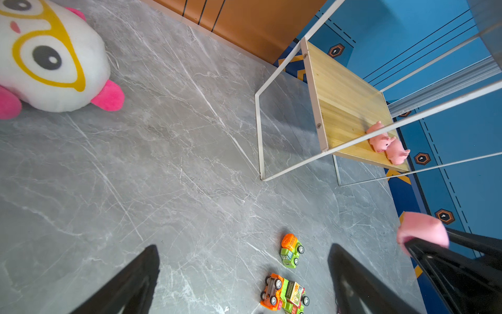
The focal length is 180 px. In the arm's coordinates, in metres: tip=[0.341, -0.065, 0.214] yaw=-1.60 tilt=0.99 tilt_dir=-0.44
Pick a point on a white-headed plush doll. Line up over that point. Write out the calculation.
White-headed plush doll: pixel (55, 68)
Going straight down, the gripper lands at: (172, 242)
Gap right in the picture ≈ -0.156 m
Gap up in the picture ≈ 0.158 m
Picture right, in the arm's axes = (cos(yaw), sin(yaw)) = (cos(-1.60), sin(-1.60)) = (-0.029, -1.000)
Picture up, in the arm's axes = (-sin(yaw), cos(yaw)) = (1.000, -0.029)
Move = gap right × picture right + gap up × picture up = -0.156 × (-0.029, -1.000) + 0.158 × (1.000, -0.029) = (0.163, 0.151) m
Goal = tip + move = (0.341, -0.065) + (0.163, 0.151) = (0.504, 0.086) m
Length of the move = √(0.163² + 0.151²) = 0.222 m
Lined up before moving (within 0.02 m)? 0.222 ≥ 0.02, so no
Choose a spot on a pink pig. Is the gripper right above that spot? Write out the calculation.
Pink pig: pixel (396, 153)
Going straight down, the gripper lands at: (172, 242)
Gap right in the picture ≈ 0.338 m
Gap up in the picture ≈ 0.139 m
Picture right, in the arm's axes = (cos(yaw), sin(yaw)) = (cos(-1.60), sin(-1.60)) = (-0.029, -1.000)
Picture up, in the arm's axes = (-sin(yaw), cos(yaw)) = (1.000, -0.029)
Move = gap right × picture right + gap up × picture up = 0.338 × (-0.029, -1.000) + 0.139 × (1.000, -0.029) = (0.129, -0.342) m
Goal = tip + move = (0.341, -0.065) + (0.129, -0.342) = (0.470, -0.407) m
Length of the move = √(0.129² + (-0.342)²) = 0.366 m
Lined up (within 0.02 m)? 0.366 ≥ 0.02, so no
